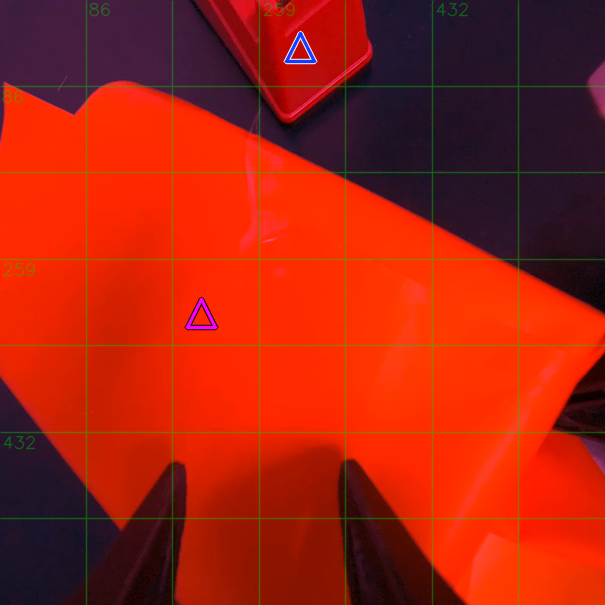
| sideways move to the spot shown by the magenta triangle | 18 millimeters to the left |
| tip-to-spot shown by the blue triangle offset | 21 millimeters to the right / 114 millimeters up / 135 millimeters forward |
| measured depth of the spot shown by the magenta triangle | 109 millimeters |
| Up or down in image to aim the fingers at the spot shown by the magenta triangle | Up |
